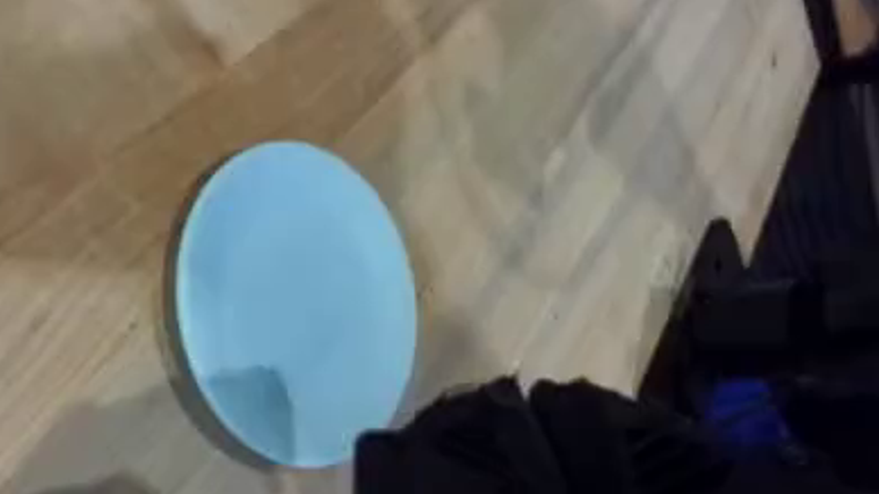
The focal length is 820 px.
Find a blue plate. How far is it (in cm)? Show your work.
Location: (295, 300)
Edge pixels: (291, 141), (291, 467)
Span in the image = 467 - 141 = 326 px
Physical span ≈ 11.3 cm
Distance from the camera = focal length · physical span / span in the image = 820 · 11.3 / 326 = 28.4 cm
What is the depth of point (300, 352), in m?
0.290
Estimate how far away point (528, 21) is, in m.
0.438
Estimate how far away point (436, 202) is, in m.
0.363
